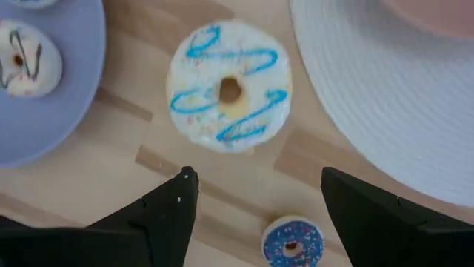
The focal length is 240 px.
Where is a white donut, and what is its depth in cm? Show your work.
Pixel: (227, 50)
Edge pixels: (229, 21), (229, 152)
Span in the image = 152 - 21 = 131 px
Physical span ≈ 8.1 cm
Depth = focal length · physical span / span in the image = 240 · 8.1 / 131 = 14.8 cm
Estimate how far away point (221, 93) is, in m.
0.16
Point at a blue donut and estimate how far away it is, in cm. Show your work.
Pixel: (292, 229)
Edge pixels: (262, 241), (323, 241)
Span in the image = 323 - 262 = 61 px
Physical span ≈ 4.7 cm
Depth = focal length · physical span / span in the image = 240 · 4.7 / 61 = 18.5 cm
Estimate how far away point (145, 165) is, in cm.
19.3
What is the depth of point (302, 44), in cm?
16.5
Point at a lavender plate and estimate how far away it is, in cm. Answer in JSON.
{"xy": [40, 119], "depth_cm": 17.4}
